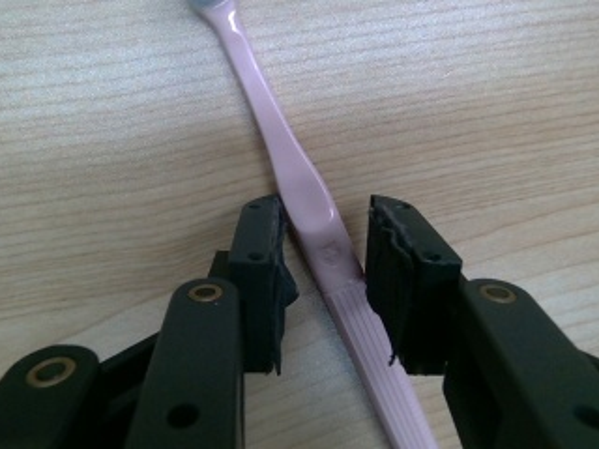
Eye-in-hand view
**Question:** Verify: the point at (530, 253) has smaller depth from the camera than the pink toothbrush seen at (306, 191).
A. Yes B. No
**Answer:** B

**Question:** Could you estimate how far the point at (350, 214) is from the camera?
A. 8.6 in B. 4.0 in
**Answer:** B

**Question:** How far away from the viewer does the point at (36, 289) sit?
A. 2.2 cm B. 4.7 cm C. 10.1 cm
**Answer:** C

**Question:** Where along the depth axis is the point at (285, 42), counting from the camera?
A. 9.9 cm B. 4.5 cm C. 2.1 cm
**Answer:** A

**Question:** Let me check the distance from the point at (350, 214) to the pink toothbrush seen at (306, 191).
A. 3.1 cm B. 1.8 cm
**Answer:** B

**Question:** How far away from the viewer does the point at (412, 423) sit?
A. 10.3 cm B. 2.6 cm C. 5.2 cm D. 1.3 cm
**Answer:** A

